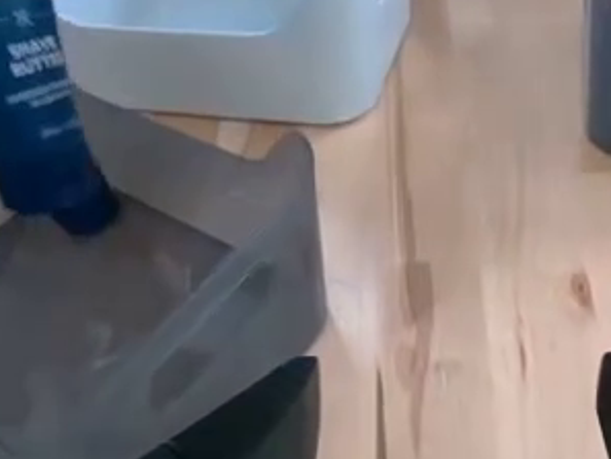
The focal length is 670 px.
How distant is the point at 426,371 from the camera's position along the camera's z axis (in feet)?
0.817

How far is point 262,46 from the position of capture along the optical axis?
12.88 inches

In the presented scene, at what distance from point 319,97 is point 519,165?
106 mm

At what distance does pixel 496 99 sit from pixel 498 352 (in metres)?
0.159

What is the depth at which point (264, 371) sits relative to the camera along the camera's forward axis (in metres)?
0.243

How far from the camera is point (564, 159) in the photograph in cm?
31.1

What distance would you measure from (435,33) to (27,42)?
0.257m

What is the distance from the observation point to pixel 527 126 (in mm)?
333

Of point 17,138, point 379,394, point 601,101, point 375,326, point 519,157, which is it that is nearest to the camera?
point 17,138

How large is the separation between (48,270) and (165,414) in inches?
5.88

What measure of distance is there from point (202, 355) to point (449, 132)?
0.635 ft

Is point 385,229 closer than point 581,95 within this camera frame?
Yes

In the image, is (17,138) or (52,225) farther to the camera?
(52,225)

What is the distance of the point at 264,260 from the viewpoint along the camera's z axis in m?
0.212

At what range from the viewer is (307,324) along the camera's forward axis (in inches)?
10.13

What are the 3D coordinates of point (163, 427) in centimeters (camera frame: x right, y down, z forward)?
(-4.1, 5.8, 20.2)

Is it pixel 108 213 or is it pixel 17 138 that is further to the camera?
pixel 108 213

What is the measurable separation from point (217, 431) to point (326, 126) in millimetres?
295

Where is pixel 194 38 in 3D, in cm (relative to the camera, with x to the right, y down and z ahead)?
(-5.1, -9.1, 33.8)

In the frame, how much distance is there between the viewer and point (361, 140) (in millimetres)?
350

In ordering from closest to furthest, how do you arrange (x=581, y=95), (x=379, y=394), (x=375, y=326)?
1. (x=379, y=394)
2. (x=375, y=326)
3. (x=581, y=95)

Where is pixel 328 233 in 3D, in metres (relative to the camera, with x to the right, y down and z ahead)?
(0.011, 0.002, 0.309)

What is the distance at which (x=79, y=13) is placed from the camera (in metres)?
0.415
